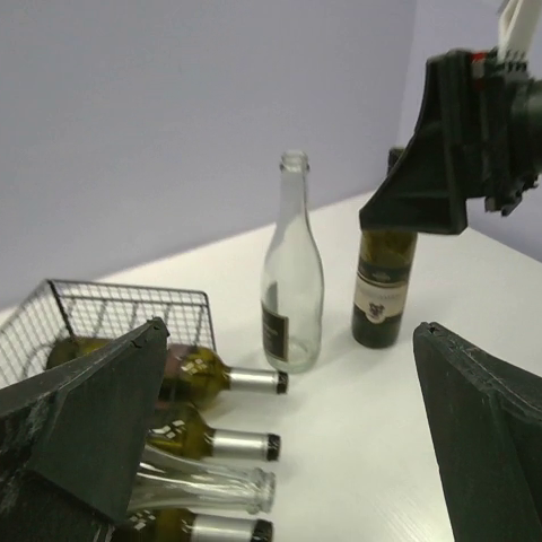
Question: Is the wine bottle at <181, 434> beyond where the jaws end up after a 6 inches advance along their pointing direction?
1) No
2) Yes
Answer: 1

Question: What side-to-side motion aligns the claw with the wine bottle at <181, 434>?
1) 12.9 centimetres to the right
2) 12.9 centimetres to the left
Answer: 2

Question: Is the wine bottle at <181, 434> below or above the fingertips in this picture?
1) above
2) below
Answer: 2

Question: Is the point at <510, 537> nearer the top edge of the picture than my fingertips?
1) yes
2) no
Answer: 2

